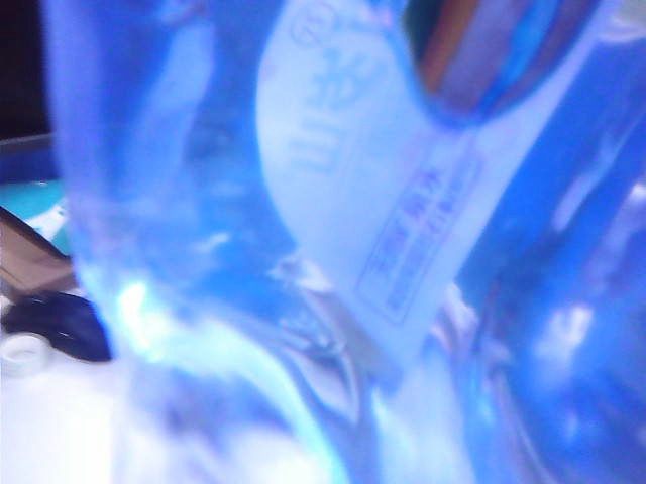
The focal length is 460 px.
<question>At what distance from the camera does the point at <94, 393> appear in cm?</question>
<answer>45.0</answer>
<question>How far from the camera would you say the point at <44, 113> is in cm?</question>
<answer>48.1</answer>
<question>Range to the point at <24, 117> in cm?</question>
<answer>46.8</answer>
